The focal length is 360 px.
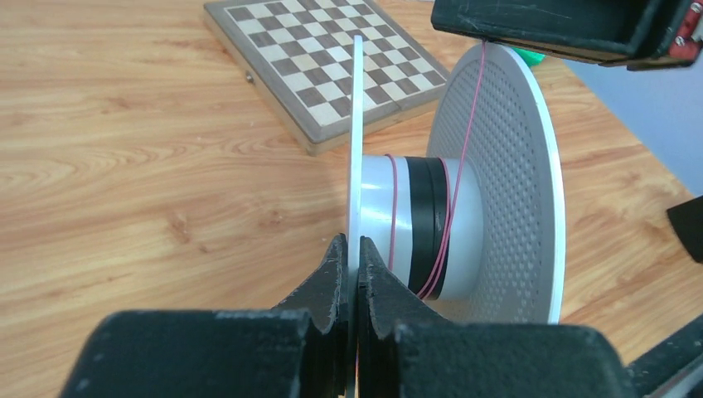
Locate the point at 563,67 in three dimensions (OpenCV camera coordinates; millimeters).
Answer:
(428, -281, 741)

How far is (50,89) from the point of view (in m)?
0.385

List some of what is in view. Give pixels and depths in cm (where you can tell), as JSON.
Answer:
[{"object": "black band", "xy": [424, 224]}, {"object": "hub", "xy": [464, 224], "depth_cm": 17.1}, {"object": "thin pink cable", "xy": [470, 124]}]

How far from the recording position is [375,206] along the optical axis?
0.568 ft

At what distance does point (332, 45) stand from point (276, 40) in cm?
8.1

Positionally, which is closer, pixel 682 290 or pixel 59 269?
pixel 59 269

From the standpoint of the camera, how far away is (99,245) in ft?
1.024

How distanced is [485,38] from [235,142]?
319mm

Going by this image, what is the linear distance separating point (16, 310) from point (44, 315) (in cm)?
1.9

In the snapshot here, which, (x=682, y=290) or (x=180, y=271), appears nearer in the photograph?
(x=180, y=271)

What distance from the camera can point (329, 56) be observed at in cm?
50.5

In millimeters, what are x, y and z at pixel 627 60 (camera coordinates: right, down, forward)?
(102, -54, 134)

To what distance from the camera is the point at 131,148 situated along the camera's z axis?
1.222 feet

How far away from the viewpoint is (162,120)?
0.402m

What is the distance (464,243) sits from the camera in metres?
0.170

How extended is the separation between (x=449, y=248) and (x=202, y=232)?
0.850 ft

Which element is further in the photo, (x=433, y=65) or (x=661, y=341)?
(x=433, y=65)

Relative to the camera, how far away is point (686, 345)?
0.423m
